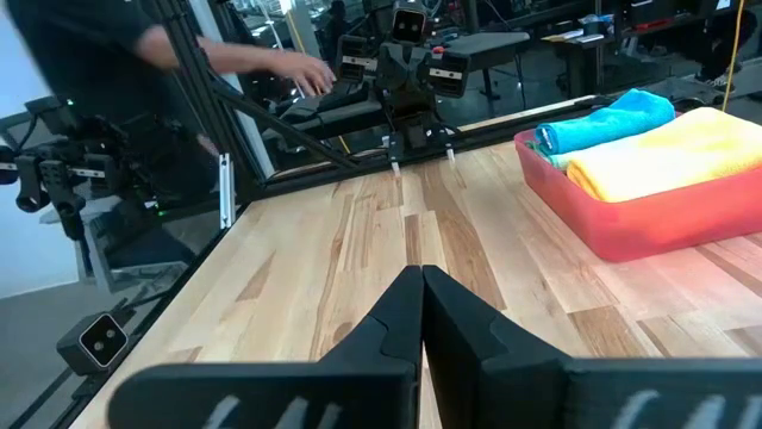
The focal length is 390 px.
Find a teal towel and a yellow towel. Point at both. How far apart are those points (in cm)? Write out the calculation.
Teal towel: pixel (641, 111), depth ≈ 47.8 cm
Yellow towel: pixel (699, 149), depth ≈ 36.9 cm
Gap in the image plane ≈ 6.8 cm
Depth gap = 47.8 - 36.9 = 10.9 cm
Straight-line distance = √(gap in the image plane² + depth gap²) = √(6.8² + 10.9²) = 12.8 cm
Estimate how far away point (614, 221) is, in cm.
33.6
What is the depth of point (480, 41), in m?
1.206
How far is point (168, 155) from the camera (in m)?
0.887
